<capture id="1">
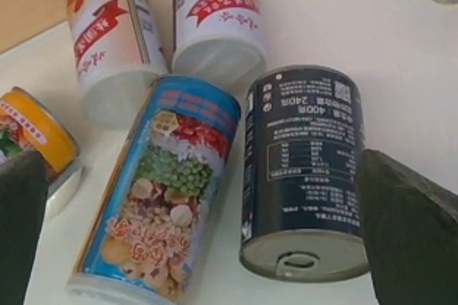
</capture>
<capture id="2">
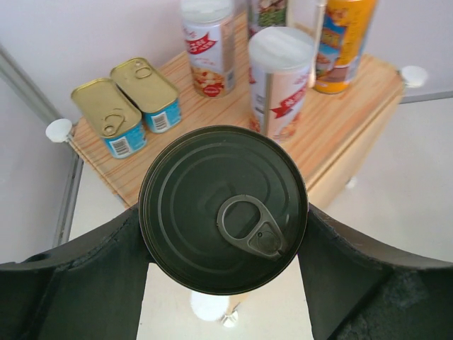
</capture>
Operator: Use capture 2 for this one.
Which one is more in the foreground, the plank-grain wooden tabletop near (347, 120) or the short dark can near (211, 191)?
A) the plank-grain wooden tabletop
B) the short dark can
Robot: B
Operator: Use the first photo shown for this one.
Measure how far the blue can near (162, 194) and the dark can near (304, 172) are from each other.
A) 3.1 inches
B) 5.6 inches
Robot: A
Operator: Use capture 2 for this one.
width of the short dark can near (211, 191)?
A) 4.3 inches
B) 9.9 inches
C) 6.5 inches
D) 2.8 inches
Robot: D
